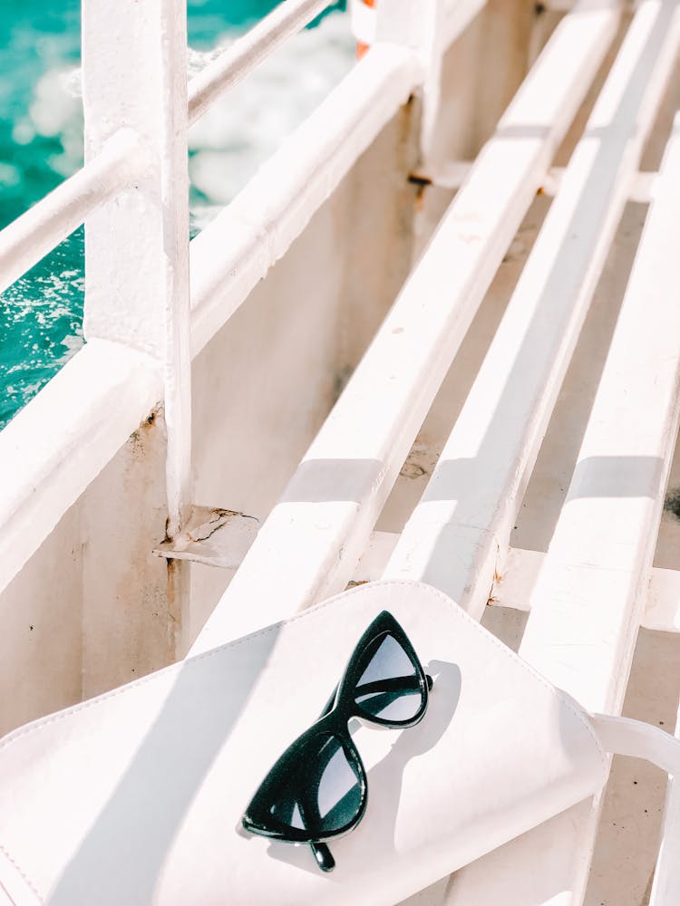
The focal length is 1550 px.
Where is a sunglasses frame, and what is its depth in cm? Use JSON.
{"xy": [343, 736], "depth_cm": 80.7}
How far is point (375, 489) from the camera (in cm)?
110.9
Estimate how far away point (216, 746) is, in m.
0.82
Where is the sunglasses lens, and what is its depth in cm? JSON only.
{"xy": [312, 791], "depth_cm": 78.0}
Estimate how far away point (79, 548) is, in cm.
118.1
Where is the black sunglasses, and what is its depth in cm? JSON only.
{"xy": [330, 750], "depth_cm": 80.2}
